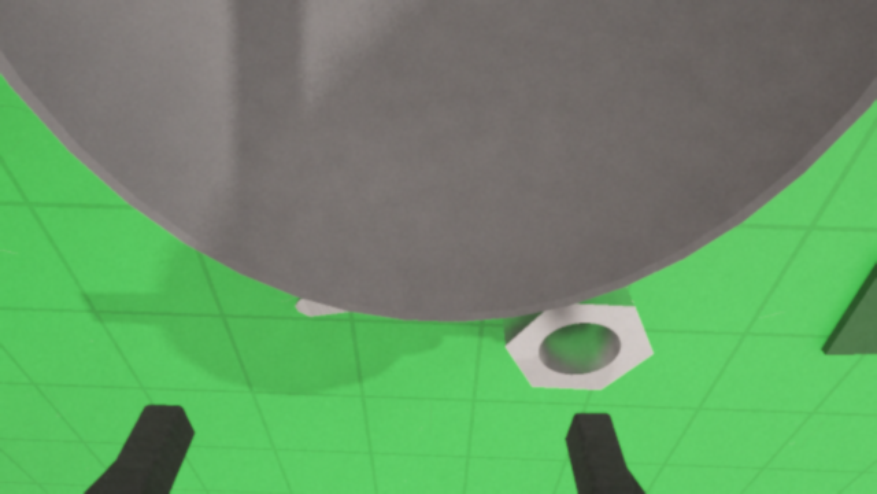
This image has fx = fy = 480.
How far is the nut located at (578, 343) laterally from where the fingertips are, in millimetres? 62 mm right.
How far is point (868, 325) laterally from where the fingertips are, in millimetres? 157 mm right.
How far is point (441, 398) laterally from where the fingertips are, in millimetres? 17 mm right.
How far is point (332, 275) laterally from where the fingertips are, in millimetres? 11 mm left.
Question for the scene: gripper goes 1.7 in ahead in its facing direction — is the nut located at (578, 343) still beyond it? No.
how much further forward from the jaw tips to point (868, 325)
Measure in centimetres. 3.4 cm.
